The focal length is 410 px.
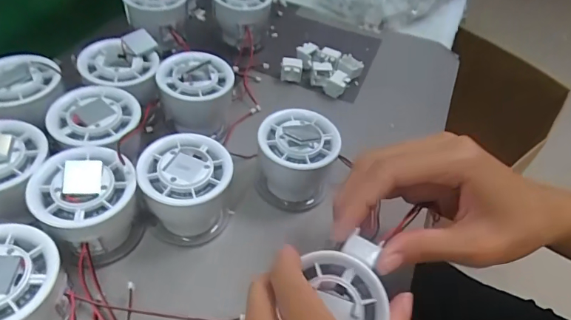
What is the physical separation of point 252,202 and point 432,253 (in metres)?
0.141

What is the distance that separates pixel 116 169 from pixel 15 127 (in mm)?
73

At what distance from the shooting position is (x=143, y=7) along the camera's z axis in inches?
14.99

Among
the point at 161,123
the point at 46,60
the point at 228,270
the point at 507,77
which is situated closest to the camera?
the point at 228,270

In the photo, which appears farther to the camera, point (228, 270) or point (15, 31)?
point (15, 31)

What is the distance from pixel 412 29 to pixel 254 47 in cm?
21.2

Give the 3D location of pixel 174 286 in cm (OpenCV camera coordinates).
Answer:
(-7.1, 8.0, 26.5)

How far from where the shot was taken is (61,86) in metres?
0.311

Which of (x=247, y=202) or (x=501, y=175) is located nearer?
(x=501, y=175)

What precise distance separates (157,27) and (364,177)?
266 mm

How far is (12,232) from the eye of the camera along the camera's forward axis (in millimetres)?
223

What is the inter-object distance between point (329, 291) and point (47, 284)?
0.141 meters

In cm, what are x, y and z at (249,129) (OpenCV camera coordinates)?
(-3.3, -2.8, 38.3)

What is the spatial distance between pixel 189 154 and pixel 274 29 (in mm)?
245

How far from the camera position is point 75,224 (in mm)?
231

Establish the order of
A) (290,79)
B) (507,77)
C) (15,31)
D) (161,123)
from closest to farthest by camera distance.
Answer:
(161,123) → (290,79) → (15,31) → (507,77)

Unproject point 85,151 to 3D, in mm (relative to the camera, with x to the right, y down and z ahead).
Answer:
(-126, -6, 263)

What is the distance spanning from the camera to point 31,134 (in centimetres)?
27.1

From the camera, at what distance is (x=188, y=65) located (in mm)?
330

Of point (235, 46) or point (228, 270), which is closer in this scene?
point (228, 270)

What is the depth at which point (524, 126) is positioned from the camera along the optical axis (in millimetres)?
991

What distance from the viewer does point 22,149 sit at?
25.7cm

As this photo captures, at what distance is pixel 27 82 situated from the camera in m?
0.292
